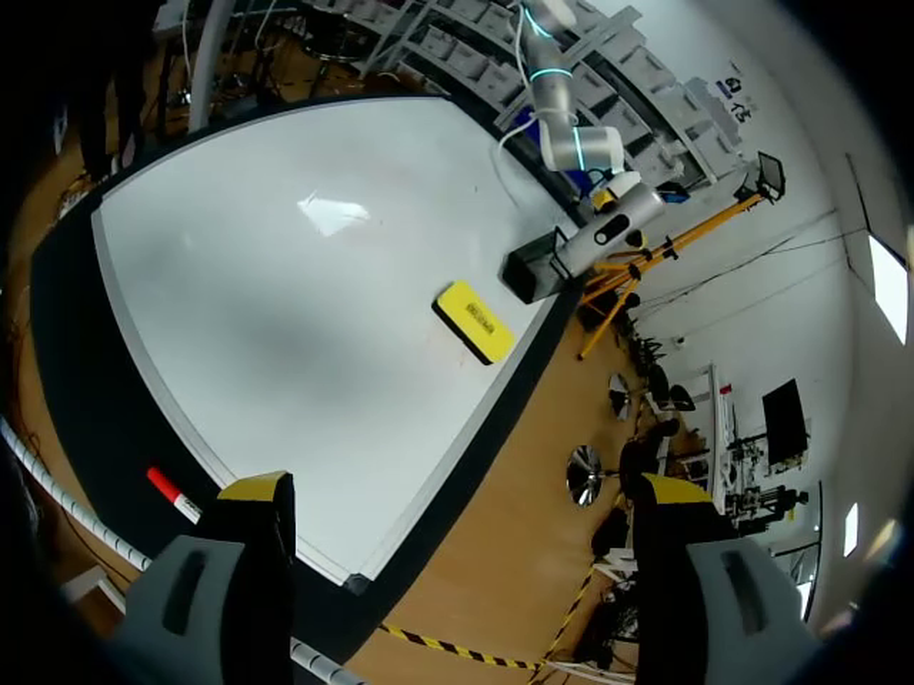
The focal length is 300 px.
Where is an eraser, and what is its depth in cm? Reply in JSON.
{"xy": [476, 321], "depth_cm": 37.0}
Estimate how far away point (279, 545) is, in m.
0.05
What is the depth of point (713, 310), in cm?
203.0
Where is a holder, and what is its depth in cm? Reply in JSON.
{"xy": [531, 266], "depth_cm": 43.3}
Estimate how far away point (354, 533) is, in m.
0.23
